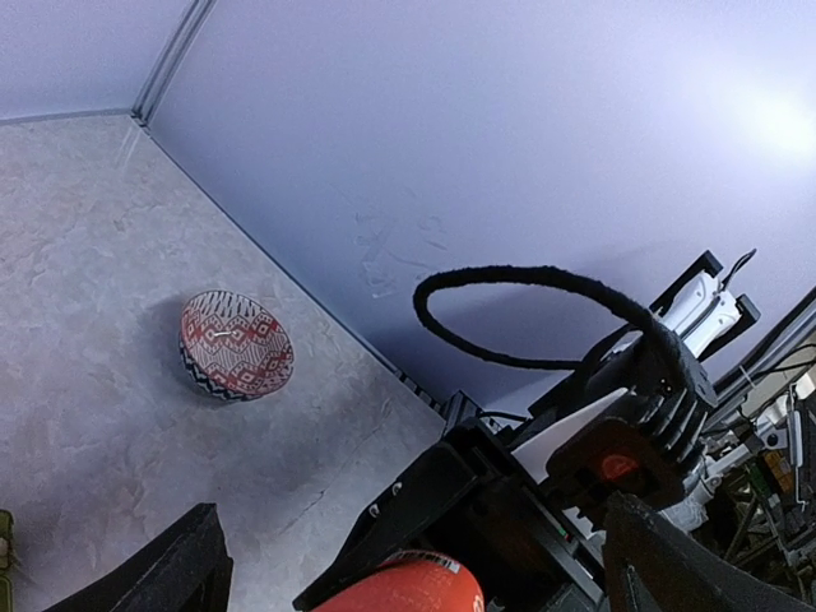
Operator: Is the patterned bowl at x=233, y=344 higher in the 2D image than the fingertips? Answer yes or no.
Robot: Yes.
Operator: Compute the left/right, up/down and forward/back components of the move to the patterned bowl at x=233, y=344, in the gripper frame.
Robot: 0.179 metres left / 0.139 metres down / 0.313 metres forward.
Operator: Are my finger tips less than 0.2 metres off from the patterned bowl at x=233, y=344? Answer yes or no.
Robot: No.
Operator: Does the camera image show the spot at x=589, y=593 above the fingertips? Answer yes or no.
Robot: No.
